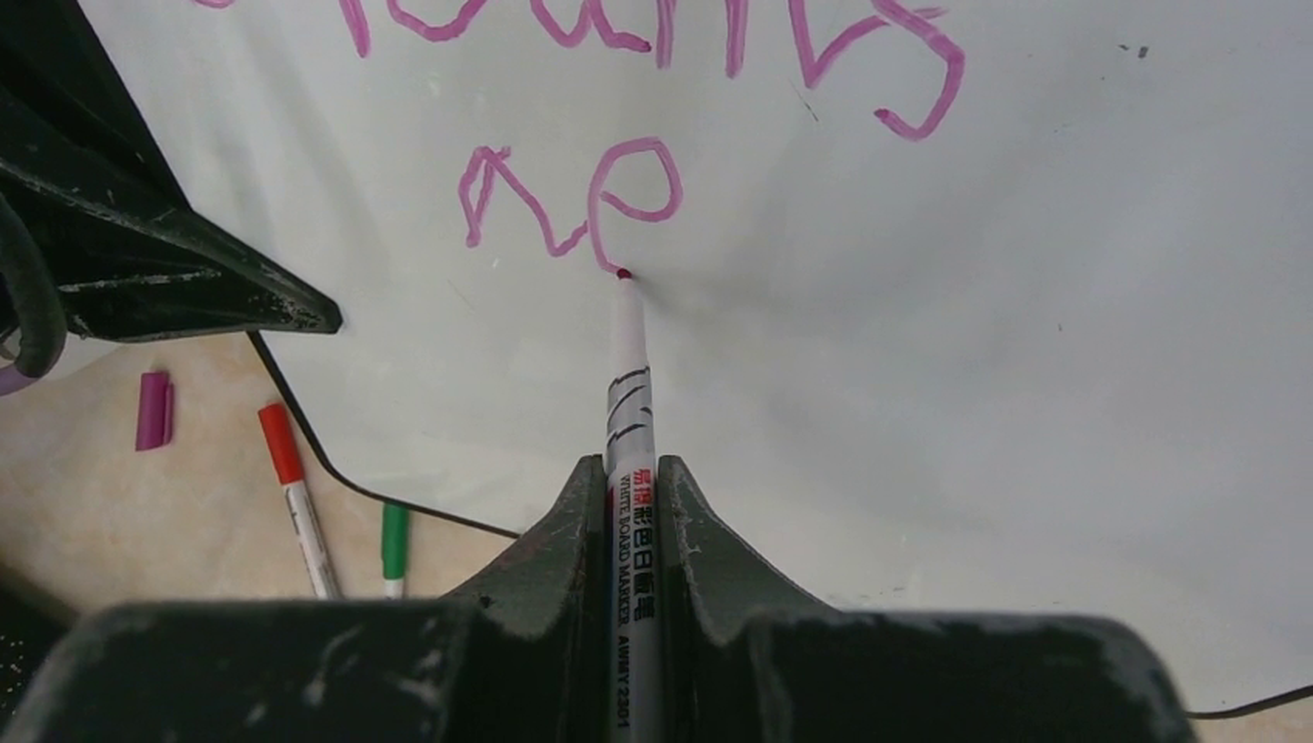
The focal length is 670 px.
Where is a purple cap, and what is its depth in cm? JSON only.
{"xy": [157, 390], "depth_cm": 34.7}
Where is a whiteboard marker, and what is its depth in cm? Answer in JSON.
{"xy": [630, 445], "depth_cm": 13.3}
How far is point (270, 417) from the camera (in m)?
0.34
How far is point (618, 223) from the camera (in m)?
0.16
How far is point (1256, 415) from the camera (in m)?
0.16
